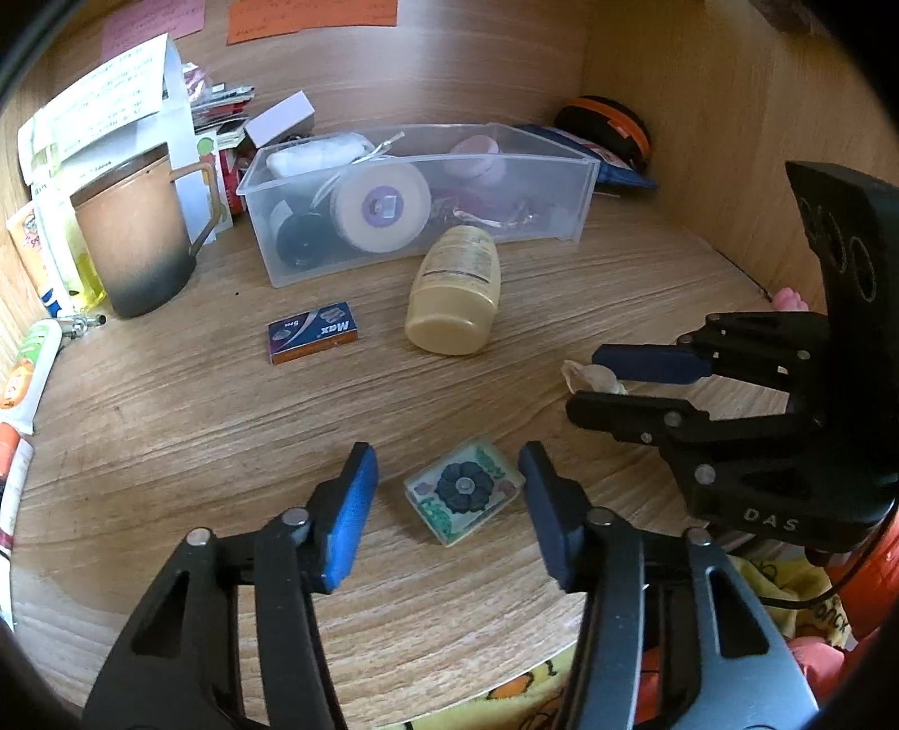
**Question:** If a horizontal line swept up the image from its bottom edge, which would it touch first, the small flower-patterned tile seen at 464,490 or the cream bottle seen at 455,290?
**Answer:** The small flower-patterned tile.

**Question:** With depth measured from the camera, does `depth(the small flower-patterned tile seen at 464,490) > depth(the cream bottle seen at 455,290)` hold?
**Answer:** No.

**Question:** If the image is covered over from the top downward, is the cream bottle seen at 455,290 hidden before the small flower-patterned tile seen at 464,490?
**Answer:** Yes.

